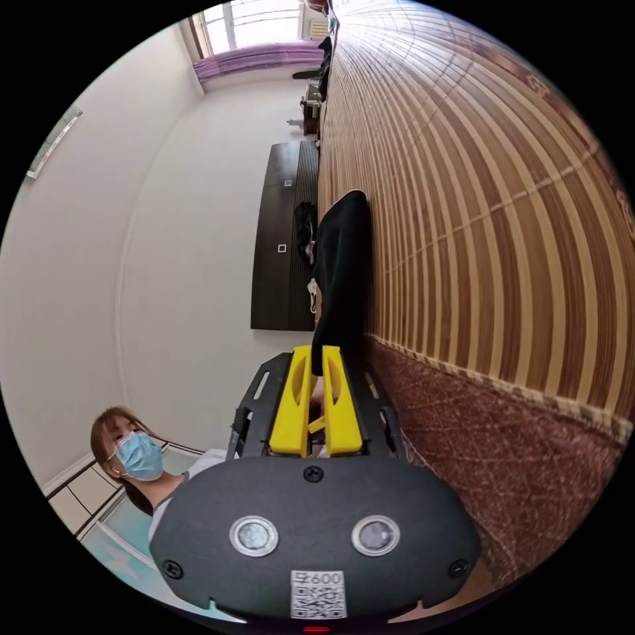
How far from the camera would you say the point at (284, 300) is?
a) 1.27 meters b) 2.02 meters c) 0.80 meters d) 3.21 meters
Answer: b
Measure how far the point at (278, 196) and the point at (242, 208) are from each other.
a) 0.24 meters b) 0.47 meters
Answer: b
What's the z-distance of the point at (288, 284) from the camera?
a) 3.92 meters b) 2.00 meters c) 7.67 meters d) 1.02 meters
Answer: b
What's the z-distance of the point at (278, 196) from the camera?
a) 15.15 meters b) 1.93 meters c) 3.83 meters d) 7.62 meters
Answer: b
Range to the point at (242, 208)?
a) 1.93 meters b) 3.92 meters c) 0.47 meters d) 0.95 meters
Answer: a
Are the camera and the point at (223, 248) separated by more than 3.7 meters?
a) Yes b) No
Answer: b
